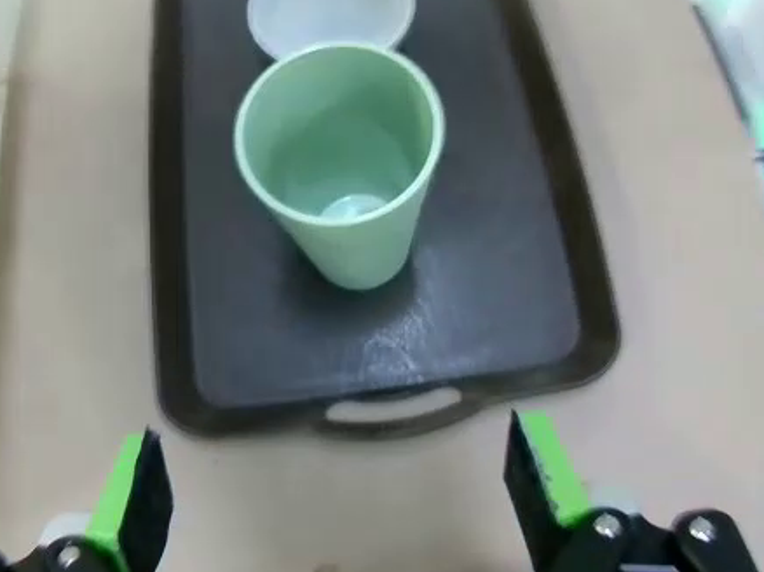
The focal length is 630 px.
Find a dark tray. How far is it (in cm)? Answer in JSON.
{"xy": [496, 313], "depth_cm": 38.6}
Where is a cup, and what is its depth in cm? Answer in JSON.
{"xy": [341, 124], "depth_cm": 33.4}
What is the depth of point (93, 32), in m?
0.511
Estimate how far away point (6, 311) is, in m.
0.435
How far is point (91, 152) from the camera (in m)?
0.469
